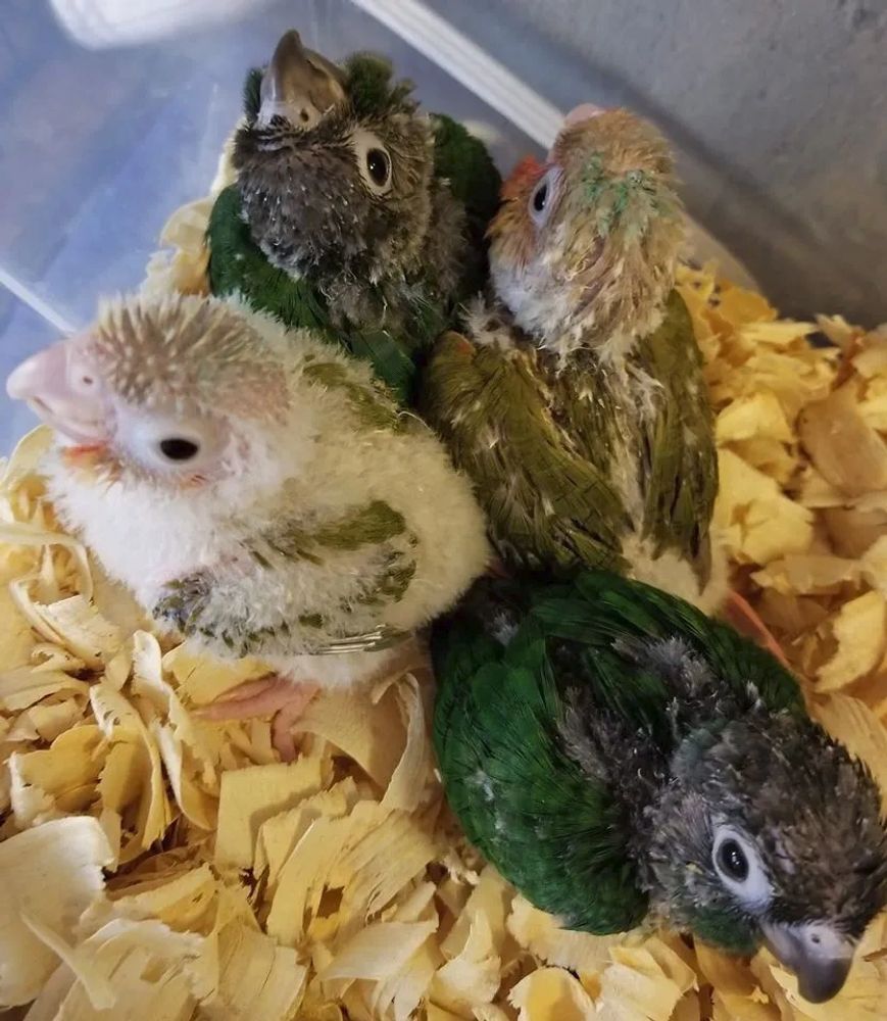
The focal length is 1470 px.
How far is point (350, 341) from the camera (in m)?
0.293
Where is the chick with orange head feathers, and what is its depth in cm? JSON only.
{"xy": [589, 370], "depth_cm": 29.7}
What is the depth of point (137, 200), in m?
0.364
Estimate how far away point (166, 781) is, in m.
0.303
